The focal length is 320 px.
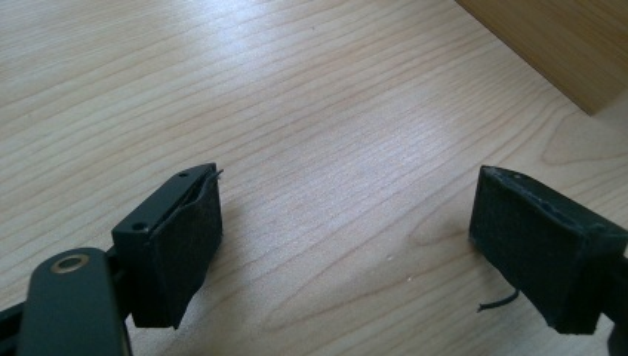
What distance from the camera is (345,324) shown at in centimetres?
9.1

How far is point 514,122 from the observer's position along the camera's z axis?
0.122 m

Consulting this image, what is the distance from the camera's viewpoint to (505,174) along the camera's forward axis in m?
0.081

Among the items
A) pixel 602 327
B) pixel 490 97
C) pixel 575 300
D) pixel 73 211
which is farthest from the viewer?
pixel 490 97

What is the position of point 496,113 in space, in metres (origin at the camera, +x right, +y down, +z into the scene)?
(0.071, -0.025, 0.124)

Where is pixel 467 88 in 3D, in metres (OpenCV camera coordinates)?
(0.062, -0.036, 0.129)

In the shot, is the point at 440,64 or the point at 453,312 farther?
the point at 440,64

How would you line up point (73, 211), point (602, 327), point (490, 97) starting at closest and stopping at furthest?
point (602, 327) → point (73, 211) → point (490, 97)

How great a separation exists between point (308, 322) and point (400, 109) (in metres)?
0.083

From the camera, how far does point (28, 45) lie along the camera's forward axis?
13.7cm

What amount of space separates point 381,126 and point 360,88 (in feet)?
0.064

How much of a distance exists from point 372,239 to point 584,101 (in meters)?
0.100

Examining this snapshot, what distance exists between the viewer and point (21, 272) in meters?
0.096

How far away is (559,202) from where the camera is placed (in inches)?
2.65

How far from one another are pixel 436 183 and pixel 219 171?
0.244 feet

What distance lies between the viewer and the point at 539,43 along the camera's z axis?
12.8 cm

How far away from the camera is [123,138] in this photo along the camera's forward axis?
0.117 metres

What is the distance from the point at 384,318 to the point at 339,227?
29 millimetres

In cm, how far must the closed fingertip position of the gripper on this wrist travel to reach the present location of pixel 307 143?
2.4

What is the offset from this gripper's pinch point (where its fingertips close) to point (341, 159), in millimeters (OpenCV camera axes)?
(0, -14, 1)

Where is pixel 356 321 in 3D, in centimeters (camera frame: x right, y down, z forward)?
(1.2, 4.1, 9.1)

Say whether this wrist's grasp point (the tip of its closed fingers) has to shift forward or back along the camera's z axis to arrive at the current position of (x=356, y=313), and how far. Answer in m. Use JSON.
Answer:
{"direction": "back", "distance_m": 0.022}

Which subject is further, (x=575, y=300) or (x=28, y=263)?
(x=28, y=263)

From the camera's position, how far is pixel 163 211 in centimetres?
6.6

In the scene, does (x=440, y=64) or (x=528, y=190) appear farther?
(x=440, y=64)

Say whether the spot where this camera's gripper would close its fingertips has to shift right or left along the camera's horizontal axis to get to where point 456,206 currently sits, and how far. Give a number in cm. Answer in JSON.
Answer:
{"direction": "right", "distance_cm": 3.8}

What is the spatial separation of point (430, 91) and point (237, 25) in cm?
8.8
